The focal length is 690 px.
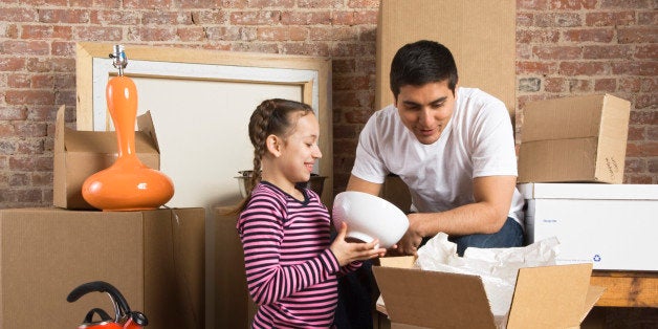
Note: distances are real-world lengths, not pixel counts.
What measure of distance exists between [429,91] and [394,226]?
18.6 inches

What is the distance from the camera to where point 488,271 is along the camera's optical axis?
135cm

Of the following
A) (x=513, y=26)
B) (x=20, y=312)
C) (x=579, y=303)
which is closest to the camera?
(x=579, y=303)

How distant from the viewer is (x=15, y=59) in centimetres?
264

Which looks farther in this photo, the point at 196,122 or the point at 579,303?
the point at 196,122

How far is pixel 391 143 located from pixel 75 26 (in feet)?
4.56

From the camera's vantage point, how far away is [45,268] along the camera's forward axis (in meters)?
1.76

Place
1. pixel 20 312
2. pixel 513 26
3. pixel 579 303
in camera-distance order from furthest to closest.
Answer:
1. pixel 513 26
2. pixel 20 312
3. pixel 579 303

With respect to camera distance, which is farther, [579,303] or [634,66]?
[634,66]

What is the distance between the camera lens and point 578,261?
6.18 feet

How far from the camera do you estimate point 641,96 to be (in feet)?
8.81

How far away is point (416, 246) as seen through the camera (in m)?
1.72

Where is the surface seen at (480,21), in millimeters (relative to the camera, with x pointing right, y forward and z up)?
(516, 2350, 488)

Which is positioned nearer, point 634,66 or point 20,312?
point 20,312

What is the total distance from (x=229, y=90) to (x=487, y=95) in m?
1.03

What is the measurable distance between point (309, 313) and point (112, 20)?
1.62 m

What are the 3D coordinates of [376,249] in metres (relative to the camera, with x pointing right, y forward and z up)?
(0.10, 1.51, -0.19)

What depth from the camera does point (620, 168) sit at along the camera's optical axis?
2053 mm

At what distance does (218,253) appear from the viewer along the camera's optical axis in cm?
244

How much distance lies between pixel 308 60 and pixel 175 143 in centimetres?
59

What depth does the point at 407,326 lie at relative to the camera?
1218mm

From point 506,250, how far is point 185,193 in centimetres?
146

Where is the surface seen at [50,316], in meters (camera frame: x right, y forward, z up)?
(-0.71, 1.76, -0.39)
